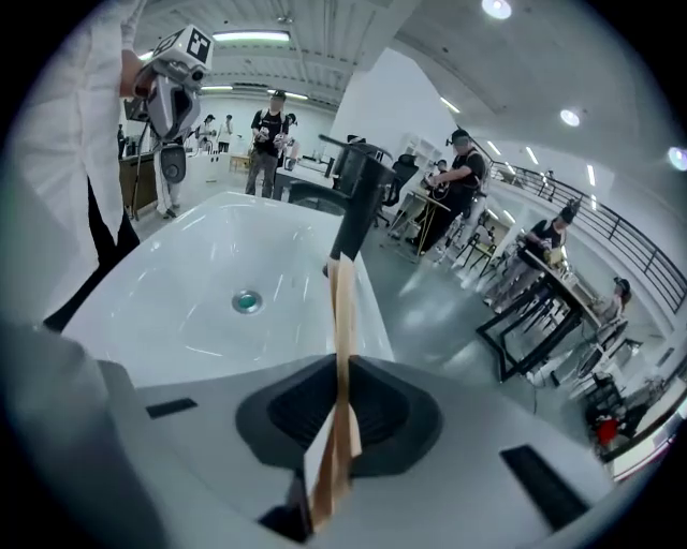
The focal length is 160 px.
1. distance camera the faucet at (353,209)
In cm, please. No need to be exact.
Around 21 cm.
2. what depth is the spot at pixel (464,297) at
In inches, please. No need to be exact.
Roughly 61 in from the viewpoint.
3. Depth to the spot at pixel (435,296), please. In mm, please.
That's 1368 mm.
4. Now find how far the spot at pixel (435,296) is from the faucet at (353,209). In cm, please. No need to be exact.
Just about 145 cm.
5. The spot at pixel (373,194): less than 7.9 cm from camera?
No
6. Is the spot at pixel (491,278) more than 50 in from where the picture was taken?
Yes
